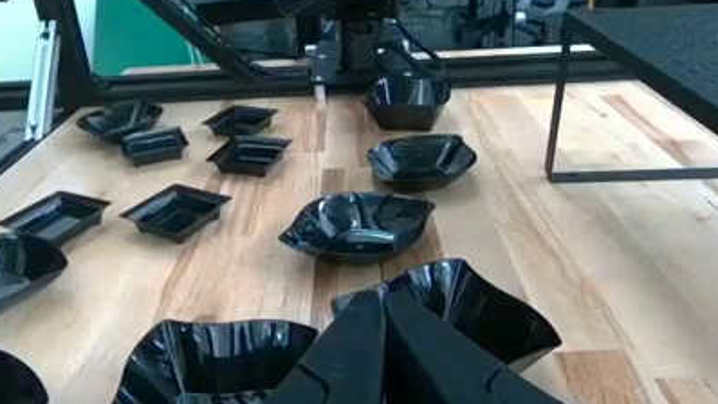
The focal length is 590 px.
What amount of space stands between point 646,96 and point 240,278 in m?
0.52

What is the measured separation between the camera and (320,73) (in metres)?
0.73

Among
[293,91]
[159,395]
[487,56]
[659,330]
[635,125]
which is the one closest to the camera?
[159,395]

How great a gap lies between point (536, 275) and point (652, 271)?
0.237 feet

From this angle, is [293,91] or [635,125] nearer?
[635,125]

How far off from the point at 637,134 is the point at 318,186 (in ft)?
1.04

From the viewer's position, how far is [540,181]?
498 millimetres

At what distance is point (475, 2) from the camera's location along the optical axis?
3.77m

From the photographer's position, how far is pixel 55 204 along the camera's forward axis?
46.8cm

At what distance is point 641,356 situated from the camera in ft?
1.02

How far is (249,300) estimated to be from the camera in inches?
14.44

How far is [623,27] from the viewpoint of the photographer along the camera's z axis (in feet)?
1.25

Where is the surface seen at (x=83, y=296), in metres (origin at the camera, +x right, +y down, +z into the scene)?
(-0.182, 0.063, 0.375)

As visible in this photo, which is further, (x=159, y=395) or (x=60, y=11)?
(x=60, y=11)

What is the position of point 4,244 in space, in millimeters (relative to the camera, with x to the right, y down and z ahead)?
(-245, 29, 389)

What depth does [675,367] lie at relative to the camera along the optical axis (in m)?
0.30

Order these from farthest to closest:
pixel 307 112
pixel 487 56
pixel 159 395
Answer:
pixel 487 56, pixel 307 112, pixel 159 395

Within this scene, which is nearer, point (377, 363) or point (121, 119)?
point (377, 363)

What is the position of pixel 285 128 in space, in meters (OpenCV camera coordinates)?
(-0.080, -0.079, 0.631)

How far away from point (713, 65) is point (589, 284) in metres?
0.14

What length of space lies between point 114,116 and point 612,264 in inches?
20.06

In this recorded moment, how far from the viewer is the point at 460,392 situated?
6.7 centimetres

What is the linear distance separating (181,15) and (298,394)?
0.70m
